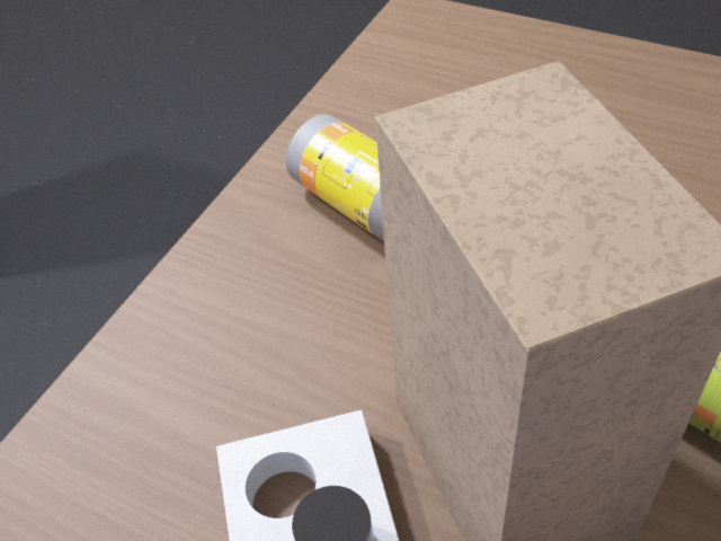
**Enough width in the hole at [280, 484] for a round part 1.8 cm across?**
Yep.

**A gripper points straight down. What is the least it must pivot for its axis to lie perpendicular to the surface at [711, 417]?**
78°.

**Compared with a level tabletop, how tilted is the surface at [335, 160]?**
34°.

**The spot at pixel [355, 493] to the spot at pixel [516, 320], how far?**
16.9 cm.

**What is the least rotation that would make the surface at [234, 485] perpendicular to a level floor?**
90°.

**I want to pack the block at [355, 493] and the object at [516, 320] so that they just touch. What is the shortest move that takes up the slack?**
2.4 cm.

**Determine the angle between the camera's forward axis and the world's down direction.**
41°.

